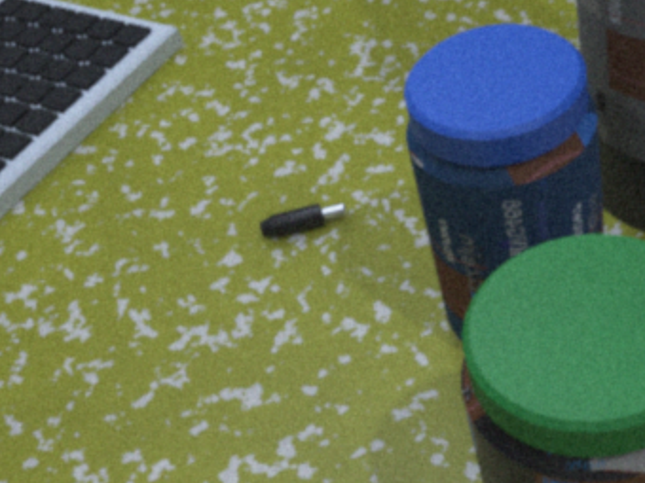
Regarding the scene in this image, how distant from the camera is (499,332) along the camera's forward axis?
0.962 ft

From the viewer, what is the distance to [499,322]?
295 millimetres

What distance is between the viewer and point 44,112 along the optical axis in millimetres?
589

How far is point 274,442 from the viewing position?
427 millimetres

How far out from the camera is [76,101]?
0.59 metres

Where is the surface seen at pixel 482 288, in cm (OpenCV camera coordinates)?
(4.4, 1.3, 30.6)

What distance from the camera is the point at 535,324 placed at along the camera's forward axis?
292 millimetres

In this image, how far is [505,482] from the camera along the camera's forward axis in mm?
300

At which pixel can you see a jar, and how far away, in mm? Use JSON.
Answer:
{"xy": [600, 427], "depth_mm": 266}

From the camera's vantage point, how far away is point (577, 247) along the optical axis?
0.31 m
